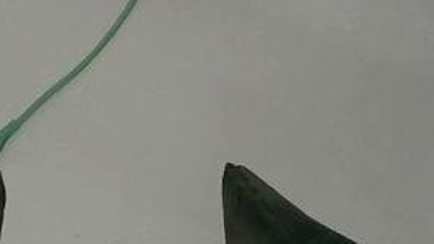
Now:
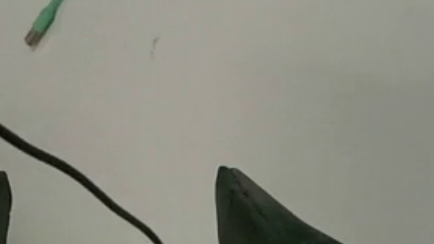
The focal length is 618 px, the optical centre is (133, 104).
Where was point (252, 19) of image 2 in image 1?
out of view
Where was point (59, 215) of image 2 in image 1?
out of view
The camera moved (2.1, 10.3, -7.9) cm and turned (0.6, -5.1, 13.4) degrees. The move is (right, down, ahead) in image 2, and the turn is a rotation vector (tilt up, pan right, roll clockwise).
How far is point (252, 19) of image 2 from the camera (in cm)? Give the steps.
Same point in image 1: out of view, so can't triangulate
Depth ≈ 31.3 cm
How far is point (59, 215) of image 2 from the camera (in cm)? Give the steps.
Same point in image 1: out of view, so can't triangulate
Depth ≈ 37.2 cm
